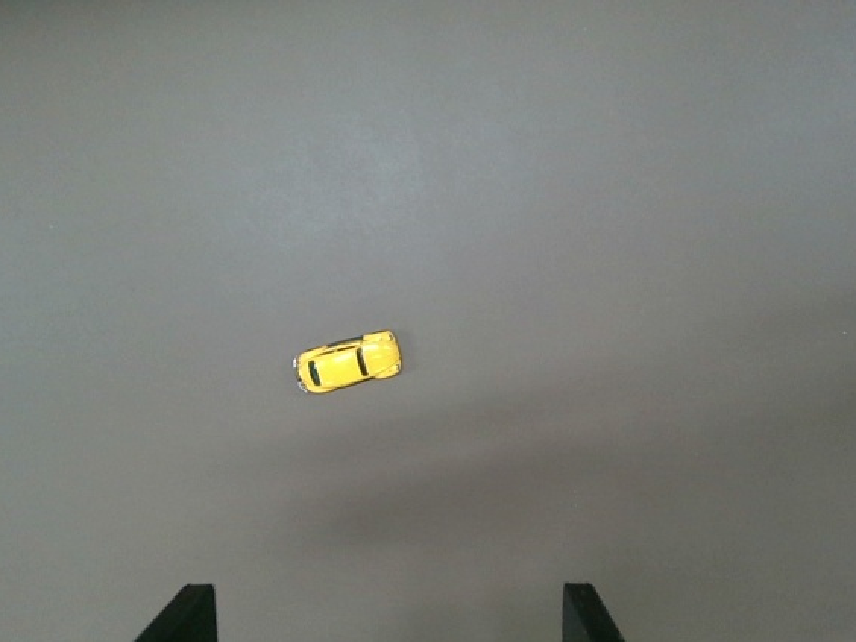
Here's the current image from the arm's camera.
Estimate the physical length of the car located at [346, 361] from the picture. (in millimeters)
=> 109
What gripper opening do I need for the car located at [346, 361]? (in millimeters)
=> 45
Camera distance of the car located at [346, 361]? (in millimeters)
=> 593
